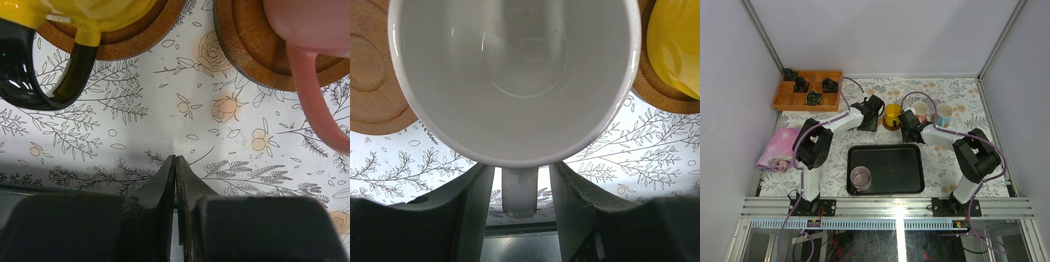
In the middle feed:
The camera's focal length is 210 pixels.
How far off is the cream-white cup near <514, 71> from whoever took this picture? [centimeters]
Around 13.0cm.

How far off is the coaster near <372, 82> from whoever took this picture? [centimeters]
Around 15.8cm.

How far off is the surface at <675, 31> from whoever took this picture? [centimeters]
Around 10.4cm.

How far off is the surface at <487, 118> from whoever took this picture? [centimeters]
Around 9.3cm.

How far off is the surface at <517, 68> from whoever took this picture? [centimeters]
Around 13.0cm.

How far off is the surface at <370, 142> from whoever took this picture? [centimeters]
Around 18.5cm.

